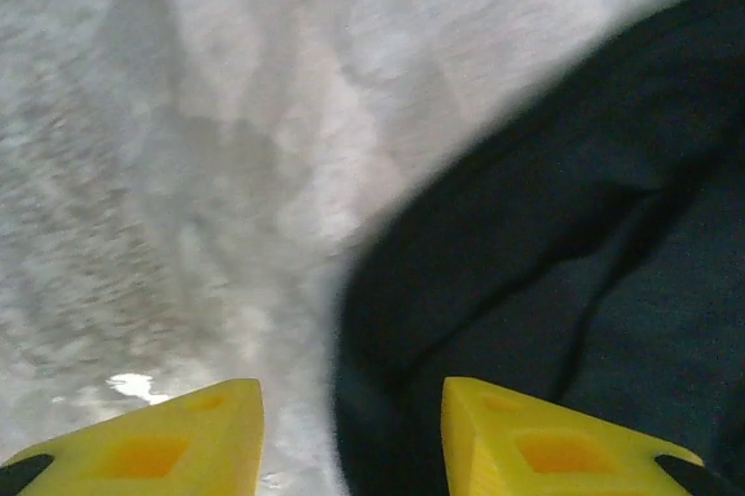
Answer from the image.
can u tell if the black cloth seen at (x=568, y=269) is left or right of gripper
right

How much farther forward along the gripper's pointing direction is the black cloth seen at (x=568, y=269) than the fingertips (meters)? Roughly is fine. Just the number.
0.04

